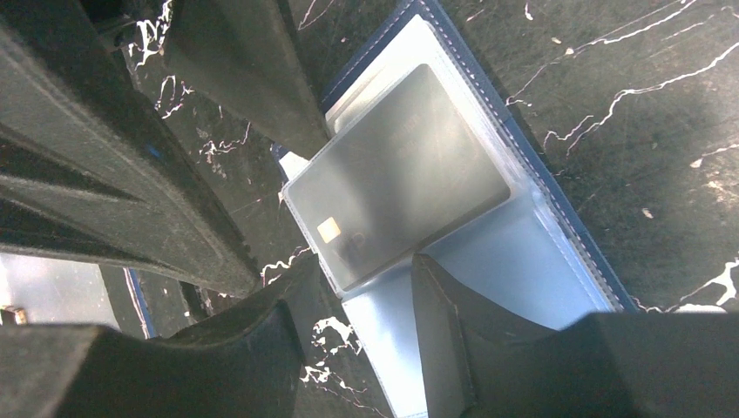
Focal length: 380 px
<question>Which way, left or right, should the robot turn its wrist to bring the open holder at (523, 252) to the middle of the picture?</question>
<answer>right</answer>
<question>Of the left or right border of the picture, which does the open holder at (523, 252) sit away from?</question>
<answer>left</answer>
